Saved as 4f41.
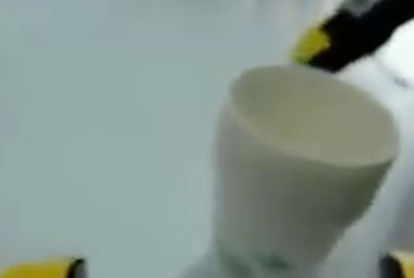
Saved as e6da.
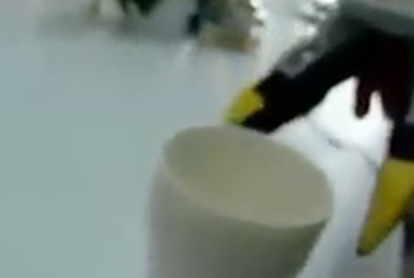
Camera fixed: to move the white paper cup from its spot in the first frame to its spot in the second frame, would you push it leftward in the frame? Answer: yes
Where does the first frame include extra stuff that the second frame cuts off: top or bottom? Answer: bottom
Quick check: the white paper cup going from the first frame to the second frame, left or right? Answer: left
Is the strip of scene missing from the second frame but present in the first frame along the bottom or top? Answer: bottom
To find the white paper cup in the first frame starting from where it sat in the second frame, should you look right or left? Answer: right
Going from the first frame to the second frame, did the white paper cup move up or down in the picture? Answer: down
